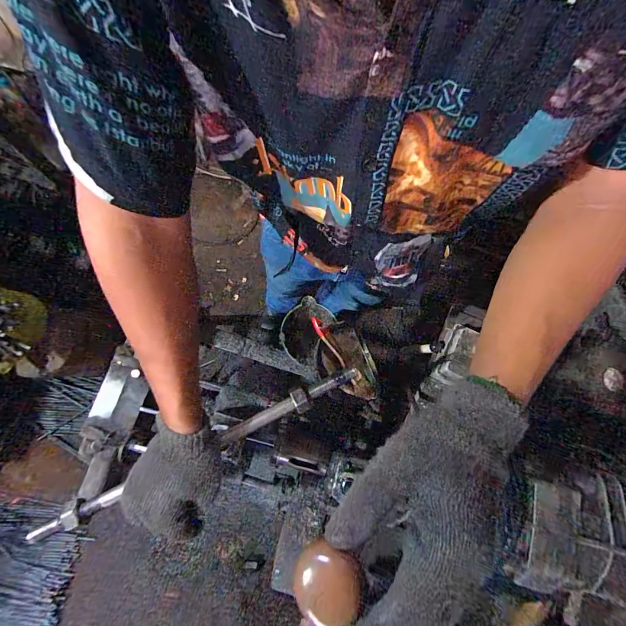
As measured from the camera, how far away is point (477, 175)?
0.907ft

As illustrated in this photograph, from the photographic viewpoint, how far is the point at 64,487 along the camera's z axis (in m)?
1.298

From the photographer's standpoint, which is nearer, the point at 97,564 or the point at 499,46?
the point at 499,46

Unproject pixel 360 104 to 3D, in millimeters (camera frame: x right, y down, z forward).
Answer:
(30, -135, 215)

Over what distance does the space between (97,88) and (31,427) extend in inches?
60.26

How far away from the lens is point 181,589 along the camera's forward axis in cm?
117.1

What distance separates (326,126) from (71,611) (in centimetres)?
168.6

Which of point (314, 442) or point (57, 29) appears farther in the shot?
point (314, 442)

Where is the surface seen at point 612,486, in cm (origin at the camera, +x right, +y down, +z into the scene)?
(48.8, 28.3, 53.9)

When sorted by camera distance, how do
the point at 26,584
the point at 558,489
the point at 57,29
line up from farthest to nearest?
the point at 26,584
the point at 558,489
the point at 57,29

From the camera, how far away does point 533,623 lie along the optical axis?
1.027 m

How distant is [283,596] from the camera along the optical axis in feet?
3.874

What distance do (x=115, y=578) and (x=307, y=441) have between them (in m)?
1.203

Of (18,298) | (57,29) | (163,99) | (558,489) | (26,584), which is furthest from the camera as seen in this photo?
(26,584)

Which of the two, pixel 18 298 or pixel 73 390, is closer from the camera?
pixel 18 298

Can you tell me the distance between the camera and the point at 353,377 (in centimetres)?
61.5

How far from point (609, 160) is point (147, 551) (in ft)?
5.425

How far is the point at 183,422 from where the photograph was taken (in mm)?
355

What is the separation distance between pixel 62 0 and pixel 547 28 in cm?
23.5

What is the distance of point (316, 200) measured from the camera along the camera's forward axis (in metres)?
0.329

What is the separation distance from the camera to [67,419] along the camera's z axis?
132.7 cm

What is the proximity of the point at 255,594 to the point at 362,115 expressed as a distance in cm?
148.2

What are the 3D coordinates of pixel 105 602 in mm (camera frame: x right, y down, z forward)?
(-732, 1017, 1165)
